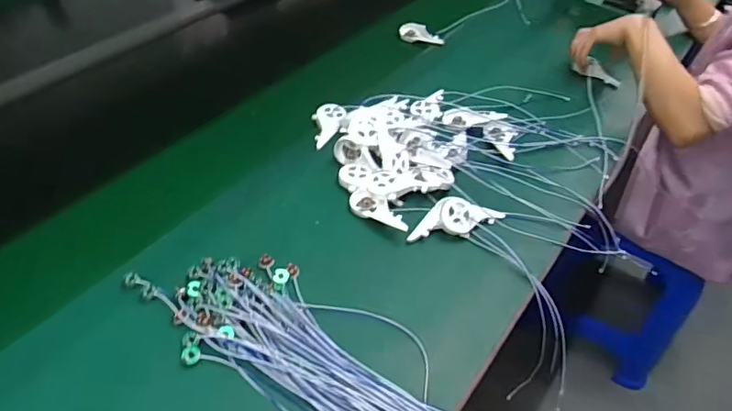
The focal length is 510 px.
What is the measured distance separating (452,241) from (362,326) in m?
0.159

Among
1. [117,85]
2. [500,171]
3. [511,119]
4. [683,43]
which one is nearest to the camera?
[500,171]

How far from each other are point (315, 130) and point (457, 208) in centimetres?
26.3

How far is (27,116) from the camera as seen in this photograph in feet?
4.003

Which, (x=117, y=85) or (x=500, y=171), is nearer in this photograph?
(x=500, y=171)

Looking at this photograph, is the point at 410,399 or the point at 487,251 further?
the point at 487,251

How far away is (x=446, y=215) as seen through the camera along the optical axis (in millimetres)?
641

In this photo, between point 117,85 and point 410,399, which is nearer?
point 410,399

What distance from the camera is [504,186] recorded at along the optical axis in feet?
2.336

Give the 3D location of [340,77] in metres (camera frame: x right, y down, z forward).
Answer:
(-0.044, -0.224, 0.902)

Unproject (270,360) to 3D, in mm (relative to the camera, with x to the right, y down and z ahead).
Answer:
(-96, 154, 513)

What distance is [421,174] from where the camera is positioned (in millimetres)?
696

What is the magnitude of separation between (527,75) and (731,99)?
30.0 cm

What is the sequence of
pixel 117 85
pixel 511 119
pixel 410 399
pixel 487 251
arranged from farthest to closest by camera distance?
pixel 117 85 → pixel 511 119 → pixel 487 251 → pixel 410 399

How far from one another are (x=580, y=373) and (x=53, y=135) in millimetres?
1544

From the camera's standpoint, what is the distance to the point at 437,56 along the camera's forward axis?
955mm

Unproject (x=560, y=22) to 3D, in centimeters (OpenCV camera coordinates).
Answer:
(39.6, -37.3, 104.9)

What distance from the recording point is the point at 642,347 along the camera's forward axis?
128.0 centimetres

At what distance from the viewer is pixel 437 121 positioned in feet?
2.609

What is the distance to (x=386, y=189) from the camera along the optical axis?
0.671 metres

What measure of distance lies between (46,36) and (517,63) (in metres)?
1.130

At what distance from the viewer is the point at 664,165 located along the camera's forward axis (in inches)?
37.71

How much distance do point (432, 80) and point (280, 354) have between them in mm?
565
